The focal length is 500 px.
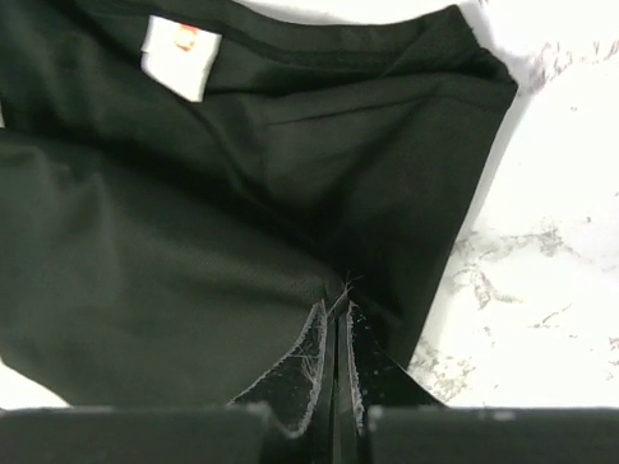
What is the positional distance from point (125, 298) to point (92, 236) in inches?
1.17

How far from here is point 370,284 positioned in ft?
0.58

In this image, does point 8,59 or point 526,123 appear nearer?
point 526,123

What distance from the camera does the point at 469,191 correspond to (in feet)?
0.51

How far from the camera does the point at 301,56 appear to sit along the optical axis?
16.9 centimetres

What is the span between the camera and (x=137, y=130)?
0.21 m

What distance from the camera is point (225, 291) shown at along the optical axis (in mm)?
192

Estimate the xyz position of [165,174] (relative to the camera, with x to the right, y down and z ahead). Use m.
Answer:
(-0.058, -0.023, 0.207)

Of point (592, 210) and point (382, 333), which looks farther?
point (382, 333)

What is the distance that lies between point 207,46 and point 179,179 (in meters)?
0.05

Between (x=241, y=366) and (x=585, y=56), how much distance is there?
0.16 meters

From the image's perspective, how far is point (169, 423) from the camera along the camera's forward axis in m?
0.03

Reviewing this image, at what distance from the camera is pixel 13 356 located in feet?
0.92

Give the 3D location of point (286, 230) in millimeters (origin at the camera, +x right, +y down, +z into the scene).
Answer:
(-8, -1, 186)

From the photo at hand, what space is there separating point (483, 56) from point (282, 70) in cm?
6.7

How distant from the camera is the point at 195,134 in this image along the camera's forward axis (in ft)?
0.65

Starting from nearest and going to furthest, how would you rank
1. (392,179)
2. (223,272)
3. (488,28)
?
(488,28)
(392,179)
(223,272)

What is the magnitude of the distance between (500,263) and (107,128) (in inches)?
6.48

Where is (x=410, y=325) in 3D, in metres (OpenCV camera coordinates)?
(0.037, 0.034, 0.178)

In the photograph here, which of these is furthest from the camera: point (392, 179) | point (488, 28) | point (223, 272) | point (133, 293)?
point (133, 293)

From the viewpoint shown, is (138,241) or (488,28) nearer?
(488,28)

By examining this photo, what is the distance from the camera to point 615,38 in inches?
5.04

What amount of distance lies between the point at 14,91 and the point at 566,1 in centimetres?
22.6
